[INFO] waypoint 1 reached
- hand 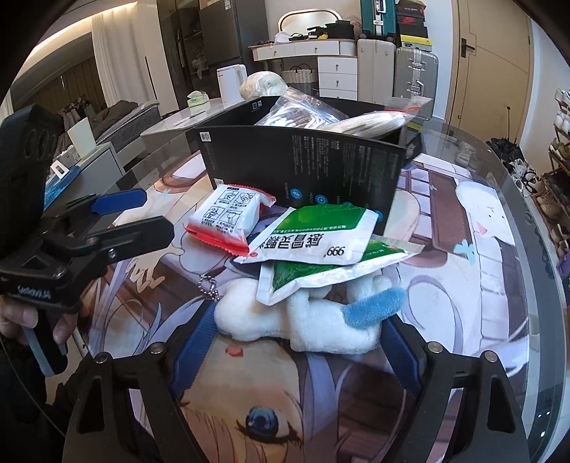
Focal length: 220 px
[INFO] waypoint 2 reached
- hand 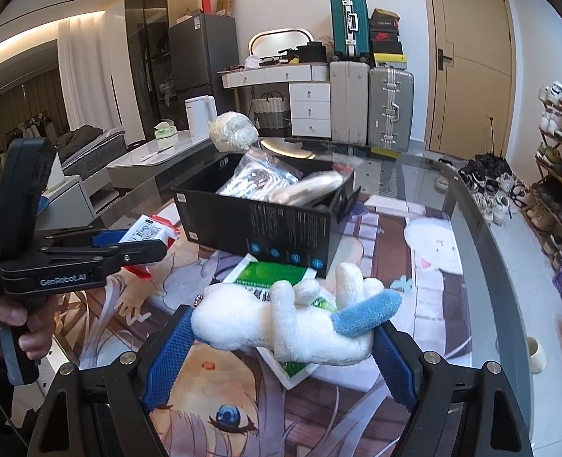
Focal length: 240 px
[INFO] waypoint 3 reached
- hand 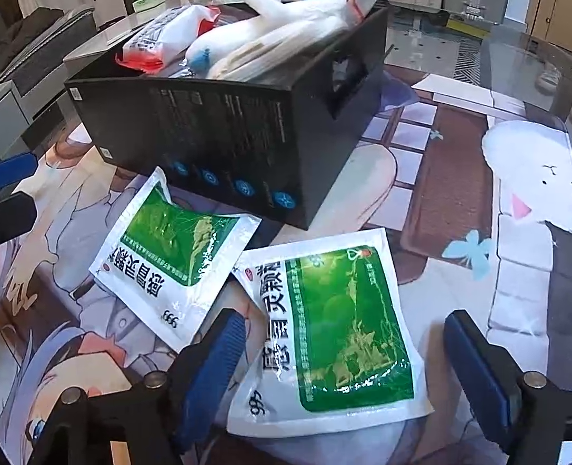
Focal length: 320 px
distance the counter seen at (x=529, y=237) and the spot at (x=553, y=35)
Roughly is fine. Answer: 2371 mm.
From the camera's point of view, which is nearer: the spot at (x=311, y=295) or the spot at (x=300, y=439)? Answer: The spot at (x=300, y=439).
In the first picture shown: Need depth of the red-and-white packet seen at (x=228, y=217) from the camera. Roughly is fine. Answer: 150 mm.
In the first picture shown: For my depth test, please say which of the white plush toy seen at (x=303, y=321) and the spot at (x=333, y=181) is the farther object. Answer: The spot at (x=333, y=181).
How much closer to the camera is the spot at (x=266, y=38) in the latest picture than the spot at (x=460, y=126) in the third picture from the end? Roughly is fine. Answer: 1374 mm.
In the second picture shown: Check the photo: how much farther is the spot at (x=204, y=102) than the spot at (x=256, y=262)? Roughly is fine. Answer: 879 mm.
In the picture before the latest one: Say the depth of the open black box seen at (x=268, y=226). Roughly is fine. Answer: 217 mm.
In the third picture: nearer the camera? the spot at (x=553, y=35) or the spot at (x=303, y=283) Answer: The spot at (x=303, y=283).
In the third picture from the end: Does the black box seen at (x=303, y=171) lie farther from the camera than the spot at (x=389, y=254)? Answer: Yes.
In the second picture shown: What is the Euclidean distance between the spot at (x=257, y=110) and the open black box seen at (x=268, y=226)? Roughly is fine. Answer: 2198 mm.
